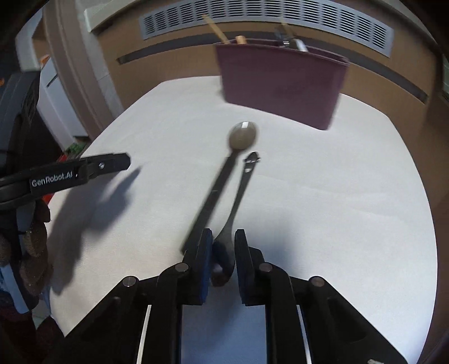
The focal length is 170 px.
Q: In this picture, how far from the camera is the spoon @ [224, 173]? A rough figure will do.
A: 18 centimetres
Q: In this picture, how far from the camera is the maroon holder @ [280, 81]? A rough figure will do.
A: 19 centimetres
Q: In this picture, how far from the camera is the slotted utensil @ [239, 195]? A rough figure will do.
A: 16 centimetres
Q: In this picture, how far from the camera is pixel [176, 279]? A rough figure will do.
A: 7 centimetres
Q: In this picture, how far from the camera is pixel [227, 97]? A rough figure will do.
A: 26 centimetres
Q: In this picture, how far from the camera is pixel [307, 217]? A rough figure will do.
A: 14 centimetres
